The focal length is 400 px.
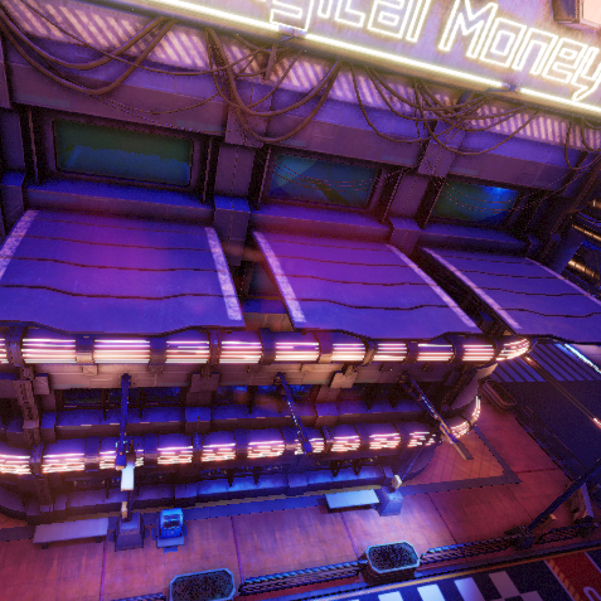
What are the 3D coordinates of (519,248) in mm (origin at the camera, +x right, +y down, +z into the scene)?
(6838, -1590, 13651)

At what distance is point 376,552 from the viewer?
16.3 metres

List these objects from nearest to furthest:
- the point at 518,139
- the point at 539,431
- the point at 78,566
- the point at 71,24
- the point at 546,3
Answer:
the point at 71,24 < the point at 546,3 < the point at 518,139 < the point at 78,566 < the point at 539,431

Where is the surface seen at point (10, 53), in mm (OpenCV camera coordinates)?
(-5257, -4451, 6994)

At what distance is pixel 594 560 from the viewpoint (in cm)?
2008

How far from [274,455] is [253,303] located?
639cm

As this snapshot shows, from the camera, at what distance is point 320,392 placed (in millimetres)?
15456

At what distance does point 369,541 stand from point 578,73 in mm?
17461

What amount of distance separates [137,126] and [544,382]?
111 ft

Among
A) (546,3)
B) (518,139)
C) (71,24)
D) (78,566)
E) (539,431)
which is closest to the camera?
(71,24)

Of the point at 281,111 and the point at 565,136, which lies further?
the point at 565,136

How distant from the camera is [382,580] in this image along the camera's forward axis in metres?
16.2

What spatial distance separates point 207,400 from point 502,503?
660 inches

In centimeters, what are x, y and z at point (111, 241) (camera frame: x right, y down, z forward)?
(-381, -118, 779)

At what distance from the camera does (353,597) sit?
15.5 m

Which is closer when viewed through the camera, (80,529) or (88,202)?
(88,202)

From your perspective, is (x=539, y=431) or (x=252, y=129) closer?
(x=252, y=129)

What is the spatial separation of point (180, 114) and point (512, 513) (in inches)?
910

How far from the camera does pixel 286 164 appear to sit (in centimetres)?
1047

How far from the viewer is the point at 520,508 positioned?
837 inches

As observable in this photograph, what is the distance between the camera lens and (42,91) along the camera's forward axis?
7.43 metres

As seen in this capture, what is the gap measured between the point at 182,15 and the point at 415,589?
797 inches

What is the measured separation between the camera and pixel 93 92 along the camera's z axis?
23.8ft
